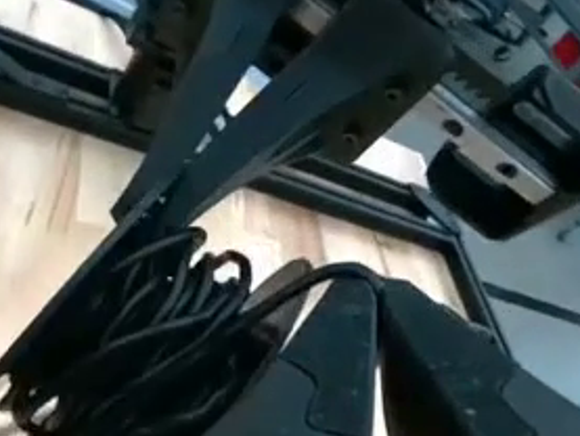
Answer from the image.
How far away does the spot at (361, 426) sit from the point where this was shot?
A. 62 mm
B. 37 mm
A. 62 mm
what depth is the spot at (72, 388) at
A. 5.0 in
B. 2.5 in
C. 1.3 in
A. 5.0 in
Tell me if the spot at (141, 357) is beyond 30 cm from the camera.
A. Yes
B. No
B. No
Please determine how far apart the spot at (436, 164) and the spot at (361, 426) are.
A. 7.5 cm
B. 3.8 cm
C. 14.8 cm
C. 14.8 cm
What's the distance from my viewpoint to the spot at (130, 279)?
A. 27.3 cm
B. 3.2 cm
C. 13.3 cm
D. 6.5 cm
C. 13.3 cm
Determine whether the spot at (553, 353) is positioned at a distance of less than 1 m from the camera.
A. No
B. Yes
A. No
